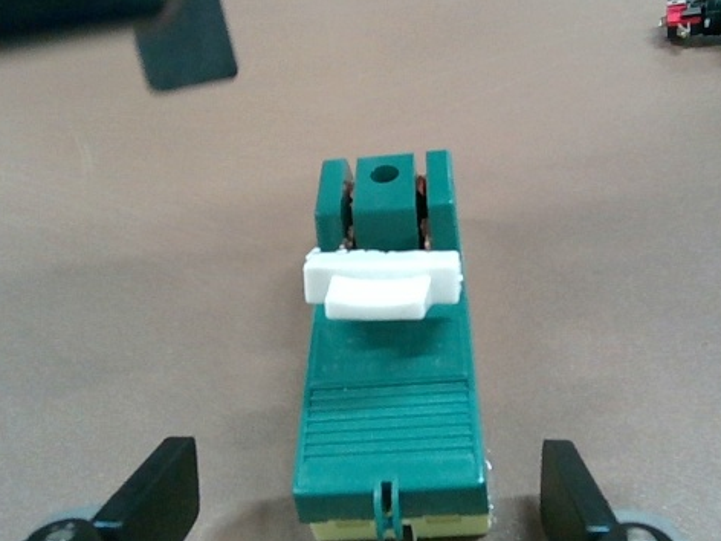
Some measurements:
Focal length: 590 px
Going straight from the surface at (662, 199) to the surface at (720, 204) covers 2.1 centimeters.
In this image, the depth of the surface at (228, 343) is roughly 20.4 centimeters.
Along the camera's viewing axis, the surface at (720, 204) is 21.4 centimeters out.
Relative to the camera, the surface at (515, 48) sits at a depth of 32.3 centimeters.
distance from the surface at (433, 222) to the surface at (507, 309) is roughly 4.7 centimeters
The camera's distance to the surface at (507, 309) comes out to 19.5 centimeters.
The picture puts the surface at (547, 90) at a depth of 28.7 centimeters.
